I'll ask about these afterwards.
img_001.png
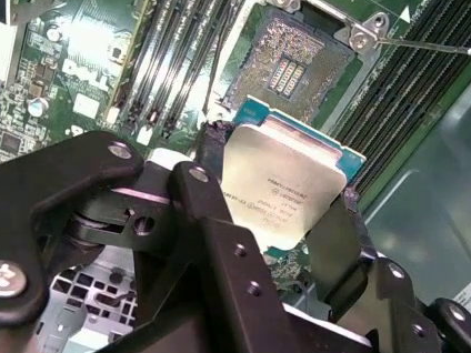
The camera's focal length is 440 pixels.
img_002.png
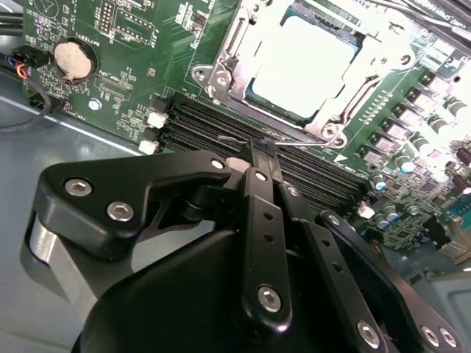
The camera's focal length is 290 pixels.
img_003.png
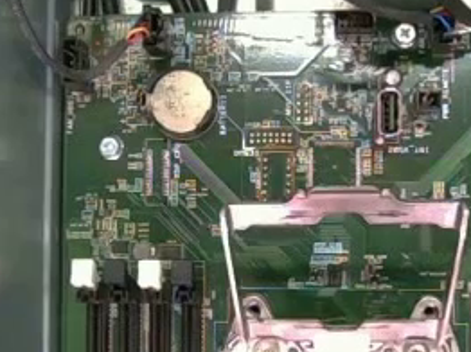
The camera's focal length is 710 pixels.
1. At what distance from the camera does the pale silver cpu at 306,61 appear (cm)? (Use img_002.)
14.8 centimetres.
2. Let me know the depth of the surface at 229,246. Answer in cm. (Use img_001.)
8.5 centimetres.
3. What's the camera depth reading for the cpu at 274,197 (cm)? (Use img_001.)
14.9 centimetres.
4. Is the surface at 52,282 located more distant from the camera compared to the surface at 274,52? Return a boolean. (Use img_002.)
False
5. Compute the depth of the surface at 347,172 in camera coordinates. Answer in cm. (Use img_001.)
14.9 centimetres.
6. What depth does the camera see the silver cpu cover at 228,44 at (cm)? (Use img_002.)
14.8 centimetres.
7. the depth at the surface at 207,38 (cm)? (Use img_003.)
23.6 centimetres.
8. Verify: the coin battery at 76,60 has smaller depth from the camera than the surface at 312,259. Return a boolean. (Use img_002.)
False
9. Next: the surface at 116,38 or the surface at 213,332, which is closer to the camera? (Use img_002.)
The surface at 213,332.
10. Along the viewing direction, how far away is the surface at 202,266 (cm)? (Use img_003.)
22.8 centimetres.
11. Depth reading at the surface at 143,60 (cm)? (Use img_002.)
16.2 centimetres.
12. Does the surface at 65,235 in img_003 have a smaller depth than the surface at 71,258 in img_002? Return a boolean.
False
